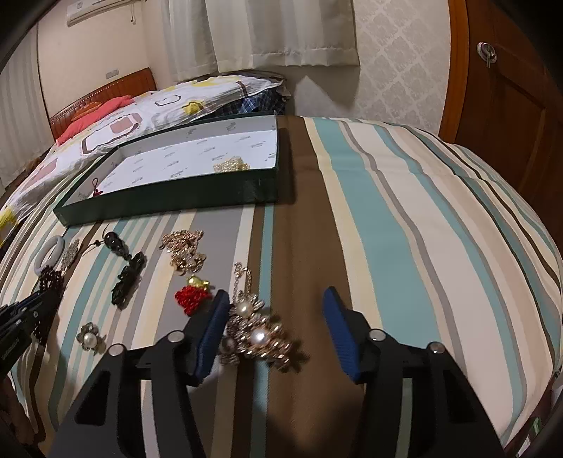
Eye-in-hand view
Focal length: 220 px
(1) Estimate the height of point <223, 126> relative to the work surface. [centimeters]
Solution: 1.6
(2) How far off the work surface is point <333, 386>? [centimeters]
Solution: 0.0
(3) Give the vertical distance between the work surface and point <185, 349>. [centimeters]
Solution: 4.3
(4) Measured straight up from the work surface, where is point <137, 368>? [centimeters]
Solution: 4.9
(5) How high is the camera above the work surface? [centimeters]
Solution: 11.8
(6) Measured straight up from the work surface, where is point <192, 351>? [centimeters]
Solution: 4.4
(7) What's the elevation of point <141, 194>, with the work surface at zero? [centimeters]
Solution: 2.5
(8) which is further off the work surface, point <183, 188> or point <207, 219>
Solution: point <183, 188>
